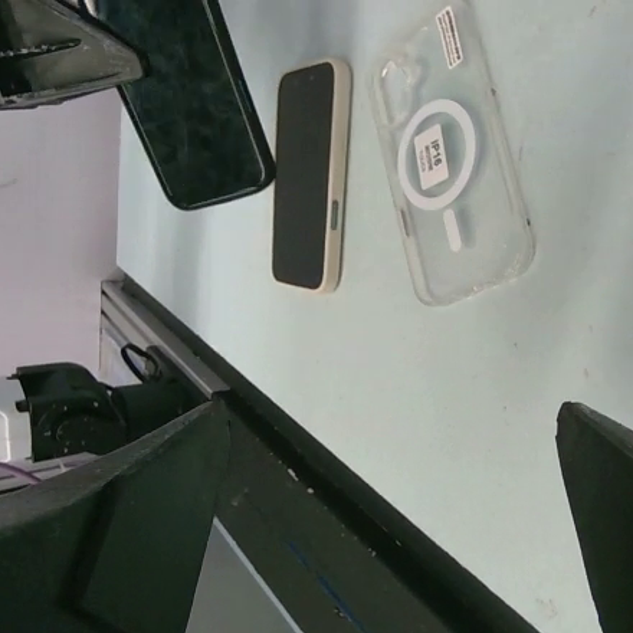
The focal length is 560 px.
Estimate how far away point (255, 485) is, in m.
0.491
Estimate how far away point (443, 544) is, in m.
0.329
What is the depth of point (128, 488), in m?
0.094
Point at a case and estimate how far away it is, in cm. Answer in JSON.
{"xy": [463, 219], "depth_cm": 28.9}
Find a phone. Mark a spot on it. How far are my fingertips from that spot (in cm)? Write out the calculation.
Where the fingertips would meet: at (393, 412), depth ≈ 14.9 cm
Phone: at (312, 108), depth ≈ 36.8 cm
Ahead = object depth - fingertip depth = 36.8 - 14.9 = 21.9 cm
Right of the fingertips ≈ -5.5 cm
Down from the fingertips ≈ -17.5 cm
Total distance = √(ahead² + right² + down²) = √(21.9² + (-5.5)² + (-17.5)²) = 28.6 cm
